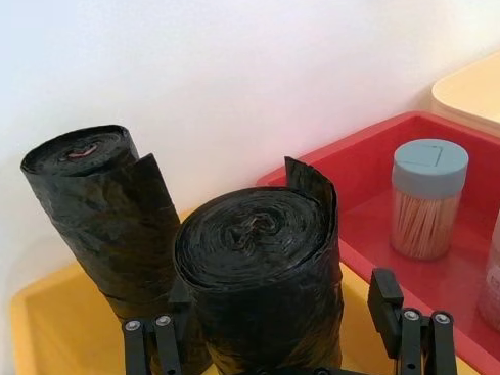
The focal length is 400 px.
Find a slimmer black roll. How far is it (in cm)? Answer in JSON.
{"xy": [103, 196], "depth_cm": 16.9}
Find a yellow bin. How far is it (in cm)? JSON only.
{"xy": [64, 326], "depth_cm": 26.9}
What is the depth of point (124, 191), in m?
0.170
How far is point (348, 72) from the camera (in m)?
0.336
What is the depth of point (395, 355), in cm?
14.6
